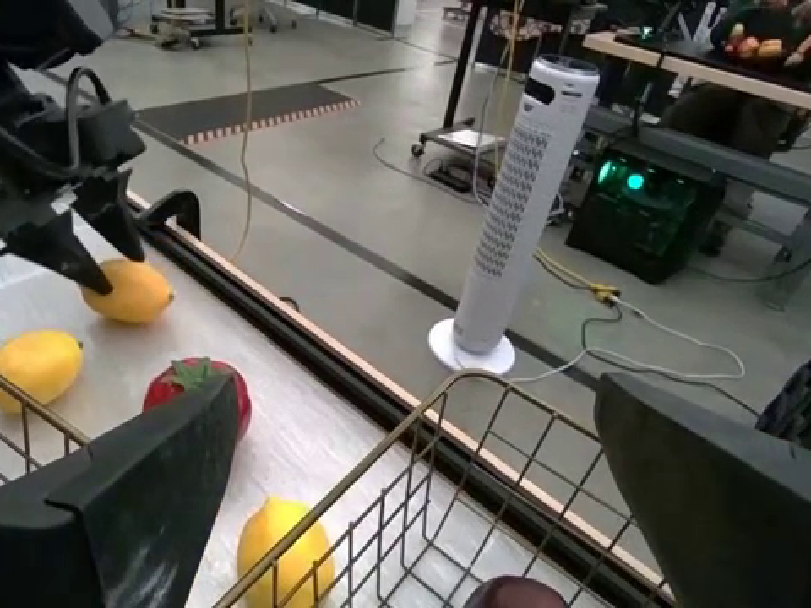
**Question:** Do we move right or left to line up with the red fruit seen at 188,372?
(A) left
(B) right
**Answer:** A

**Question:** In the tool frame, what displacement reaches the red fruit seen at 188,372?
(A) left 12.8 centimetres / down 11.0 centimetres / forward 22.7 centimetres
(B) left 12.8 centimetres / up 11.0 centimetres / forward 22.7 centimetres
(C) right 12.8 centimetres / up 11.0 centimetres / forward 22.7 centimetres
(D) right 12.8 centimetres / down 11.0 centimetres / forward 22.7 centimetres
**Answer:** A

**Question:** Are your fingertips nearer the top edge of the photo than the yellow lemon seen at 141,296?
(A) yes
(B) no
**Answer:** B

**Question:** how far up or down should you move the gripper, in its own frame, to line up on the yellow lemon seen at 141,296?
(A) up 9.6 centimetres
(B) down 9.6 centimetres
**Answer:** B

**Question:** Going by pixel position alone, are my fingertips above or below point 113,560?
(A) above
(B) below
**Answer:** A

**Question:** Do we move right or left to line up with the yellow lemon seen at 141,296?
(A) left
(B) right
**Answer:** A

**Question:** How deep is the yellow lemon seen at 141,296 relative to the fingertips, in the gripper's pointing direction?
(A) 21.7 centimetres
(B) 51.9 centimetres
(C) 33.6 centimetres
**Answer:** C

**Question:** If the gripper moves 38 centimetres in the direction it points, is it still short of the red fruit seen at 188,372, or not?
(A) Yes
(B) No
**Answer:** B

